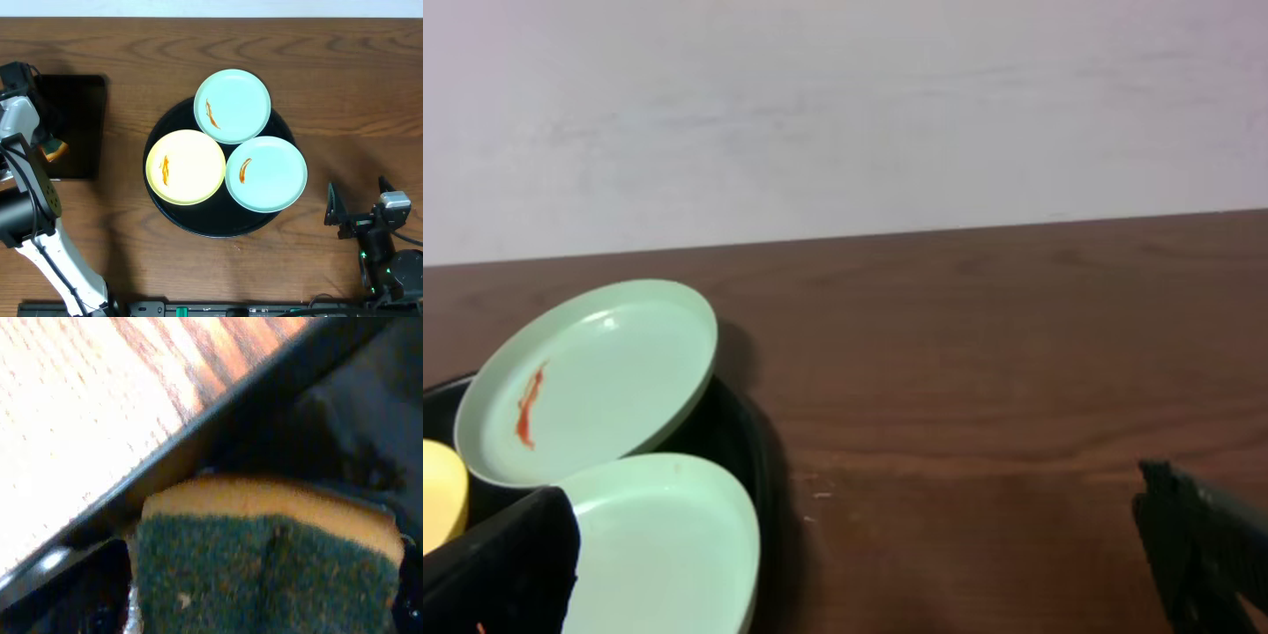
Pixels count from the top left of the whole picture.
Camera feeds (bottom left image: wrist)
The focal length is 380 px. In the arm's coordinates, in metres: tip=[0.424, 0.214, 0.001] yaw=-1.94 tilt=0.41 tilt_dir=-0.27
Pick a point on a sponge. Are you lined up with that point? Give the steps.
Sponge: at (268, 560)
Going straight down, the gripper lands at: (256, 561)
Error right in the image ≈ 0.003 m
Error up in the image ≈ 0.009 m
Image right, in the arm's axes = (cos(yaw), sin(yaw)) = (cos(-1.94), sin(-1.94)) = (-0.361, -0.933)
Image up, in the arm's axes = (-sin(yaw), cos(yaw)) = (0.933, -0.361)
Move = error right · image right + error up · image up = 0.003 · (-0.361, -0.933) + 0.009 · (0.933, -0.361) = (0.007, -0.006) m
New position = tip + move = (0.424, 0.214) + (0.007, -0.006) = (0.431, 0.208) m
Length of the move = √(0.007² + (-0.006)²) = 0.009 m
Lined up (within 0.02 m)? 0.009 < 0.02, so yes
